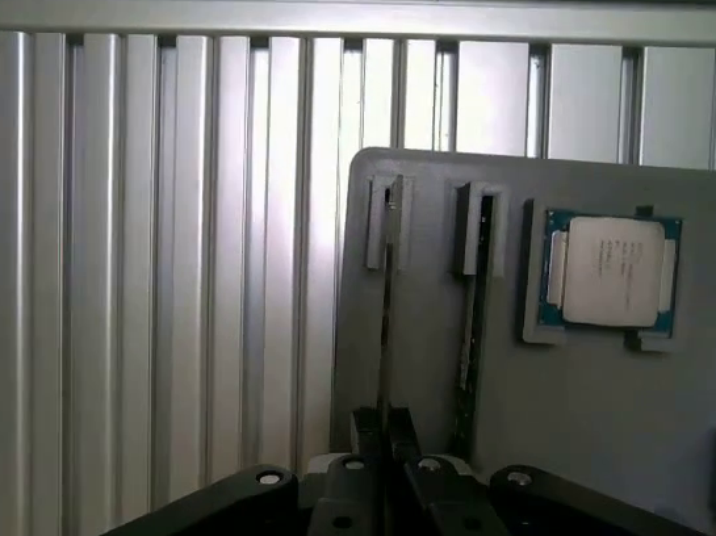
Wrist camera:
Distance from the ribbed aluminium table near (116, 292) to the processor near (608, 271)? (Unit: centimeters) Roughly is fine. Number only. 20
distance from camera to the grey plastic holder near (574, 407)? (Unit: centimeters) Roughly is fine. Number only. 22
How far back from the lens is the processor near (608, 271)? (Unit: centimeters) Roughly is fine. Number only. 20
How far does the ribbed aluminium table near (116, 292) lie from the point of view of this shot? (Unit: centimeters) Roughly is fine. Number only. 22
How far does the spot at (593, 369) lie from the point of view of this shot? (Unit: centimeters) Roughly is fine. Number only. 22
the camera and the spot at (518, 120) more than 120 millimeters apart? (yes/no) Yes
